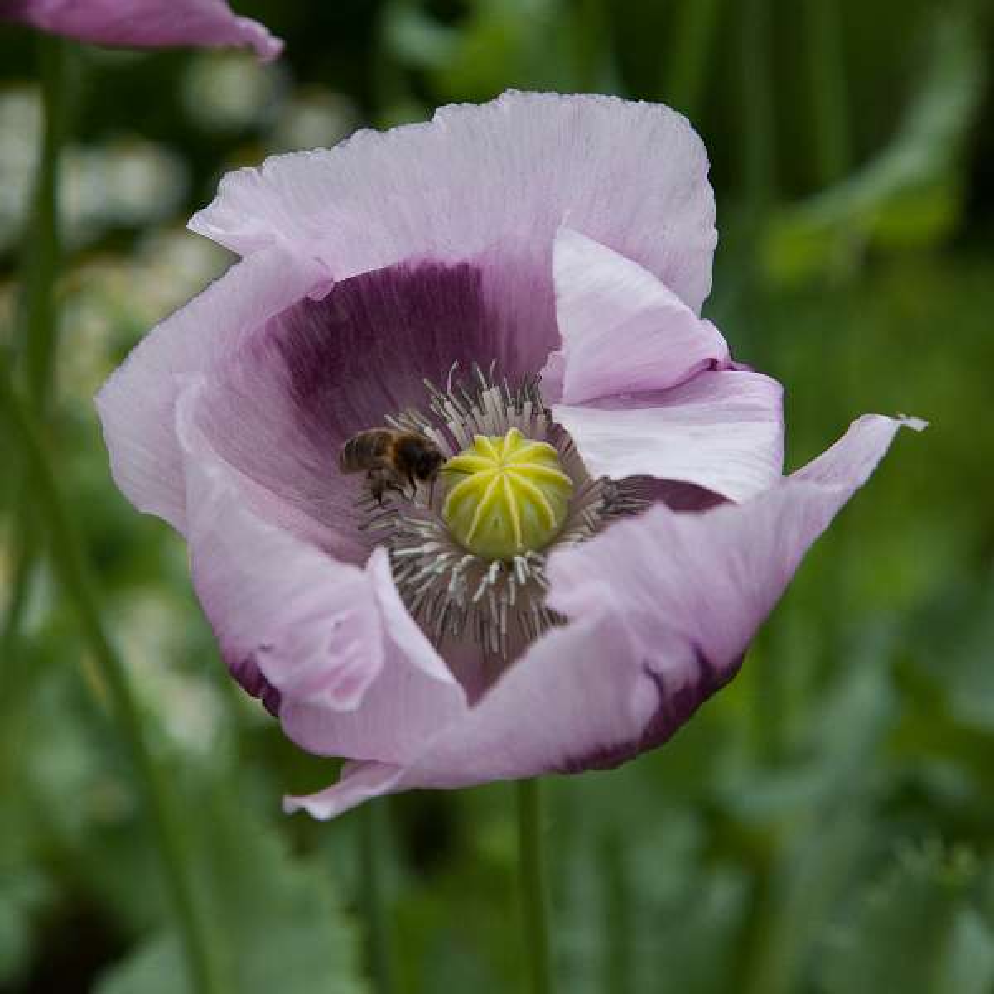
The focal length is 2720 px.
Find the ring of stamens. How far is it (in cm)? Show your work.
Location: (451, 564)
Opposite edges: (464, 636), (507, 385)
Size in pixels = sqrt((507 - 464)**2 + (636 - 385)**2) = 255 px
True size ~ 3.5 cm
Distance = focal length * true size / size in pixels = 2720 * 3.5 / 255 = 37.3 cm
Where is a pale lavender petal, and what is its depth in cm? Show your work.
Location: (635, 635)
Opposite edges: (317, 814), (918, 426)
Size in pixels = sqrt((918 - 317)**2 + (814 - 426)**2) = 715 px
True size ~ 8.0 cm
Distance = focal length * true size / size in pixels = 2720 * 8.0 / 715 = 30.4 cm
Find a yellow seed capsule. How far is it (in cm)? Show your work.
Location: (506, 496)
Opposite edges: (449, 525), (560, 466)
Size in pixels = sqrt((560 - 449)**2 + (525 - 466)**2) = 126 px
True size ~ 1.7 cm
Distance = focal length * true size / size in pixels = 2720 * 1.7 / 126 = 36.7 cm
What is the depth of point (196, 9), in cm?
36.4
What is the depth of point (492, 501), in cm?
35.5
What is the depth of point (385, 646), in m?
0.321
